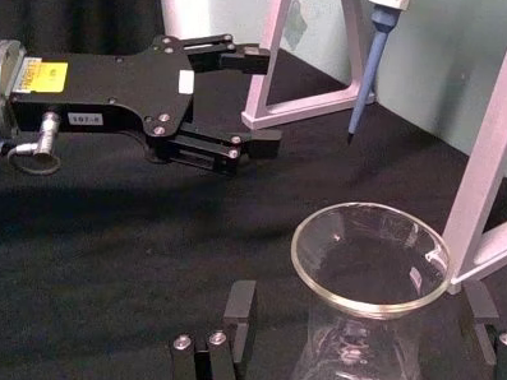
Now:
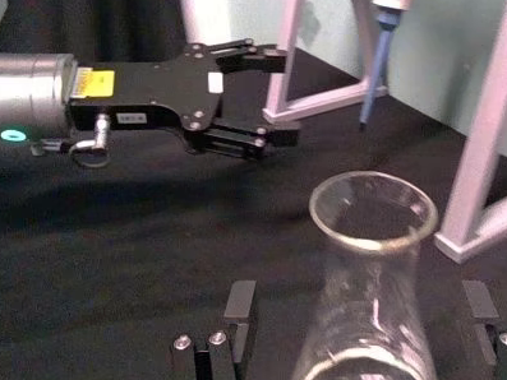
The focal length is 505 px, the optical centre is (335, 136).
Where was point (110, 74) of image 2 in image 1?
[62, 67]
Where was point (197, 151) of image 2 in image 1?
[161, 160]
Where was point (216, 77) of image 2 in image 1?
[187, 75]
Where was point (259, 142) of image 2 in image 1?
[234, 152]
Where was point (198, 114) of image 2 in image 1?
[164, 117]
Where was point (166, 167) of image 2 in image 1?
[130, 173]
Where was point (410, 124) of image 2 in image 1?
[401, 136]
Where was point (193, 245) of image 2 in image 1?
[154, 265]
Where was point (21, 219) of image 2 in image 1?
out of view
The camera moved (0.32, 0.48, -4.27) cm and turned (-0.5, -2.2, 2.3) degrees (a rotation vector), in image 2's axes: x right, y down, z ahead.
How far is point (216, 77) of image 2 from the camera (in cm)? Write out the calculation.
Match in image 1: (187, 75)
Lens distortion: small
Without the rotation = (187, 75) rotated by (0.5, 2.2, -2.3) degrees = (205, 77)
Disparity in x = 205 − 216 = -11 px
Pixels from centre = 205 − 335 = -130 px
Depth = (focal length × move right − pixels from centre × move ahead) / disparity = (505 × 0.32 − (-130) × (-4.27)) / (-11) = (161.6 − 555.1) / (-11) = -393.5 / (-11) = 35.8 cm
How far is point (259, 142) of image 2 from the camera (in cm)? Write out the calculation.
Match in image 1: (234, 152)
Lens distortion: small
Without the rotation = (234, 152) rotated by (0.5, 2.2, -2.3) degrees = (255, 151)
Disparity in y = 151 − 142 = 9 px, too small to triangulate
Estimated depth ≈ 32.7 cm
